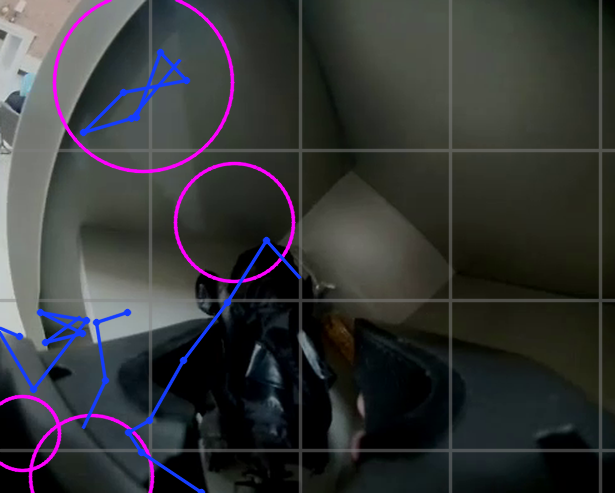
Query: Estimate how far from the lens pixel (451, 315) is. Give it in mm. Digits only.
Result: 229
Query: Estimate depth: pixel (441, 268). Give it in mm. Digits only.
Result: 307
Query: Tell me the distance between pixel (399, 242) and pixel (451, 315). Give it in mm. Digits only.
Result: 150
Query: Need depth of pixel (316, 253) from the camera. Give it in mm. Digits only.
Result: 374
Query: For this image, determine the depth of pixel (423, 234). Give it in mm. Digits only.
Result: 314
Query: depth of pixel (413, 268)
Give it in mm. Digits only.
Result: 322
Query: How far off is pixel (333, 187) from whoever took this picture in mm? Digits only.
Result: 362
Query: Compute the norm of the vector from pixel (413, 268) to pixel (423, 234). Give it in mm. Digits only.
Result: 62
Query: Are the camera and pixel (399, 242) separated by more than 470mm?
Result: No.
